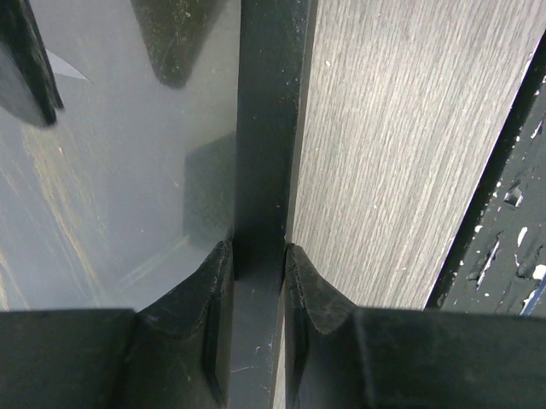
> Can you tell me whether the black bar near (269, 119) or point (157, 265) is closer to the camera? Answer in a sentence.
Out of the black bar near (269, 119) and point (157, 265), closest to the camera is the black bar near (269, 119).
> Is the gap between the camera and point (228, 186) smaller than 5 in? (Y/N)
N.
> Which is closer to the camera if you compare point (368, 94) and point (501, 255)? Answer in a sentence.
Between point (501, 255) and point (368, 94), the nearer to the camera turns out to be point (368, 94).
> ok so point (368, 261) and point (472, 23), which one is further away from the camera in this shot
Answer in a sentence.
When point (368, 261) and point (472, 23) are compared by camera distance, the farther is point (368, 261).
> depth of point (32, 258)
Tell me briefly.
Point (32, 258) is at a depth of 10.1 in.
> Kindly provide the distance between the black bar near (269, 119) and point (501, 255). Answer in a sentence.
From the black bar near (269, 119) to point (501, 255) it is 8.3 in.
